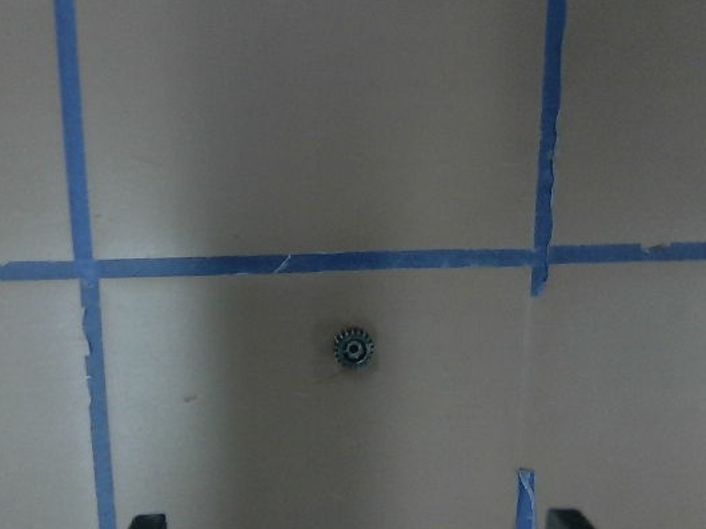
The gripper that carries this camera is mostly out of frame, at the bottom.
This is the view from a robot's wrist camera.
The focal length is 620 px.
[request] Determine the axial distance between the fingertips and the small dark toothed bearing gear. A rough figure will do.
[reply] 18 centimeters
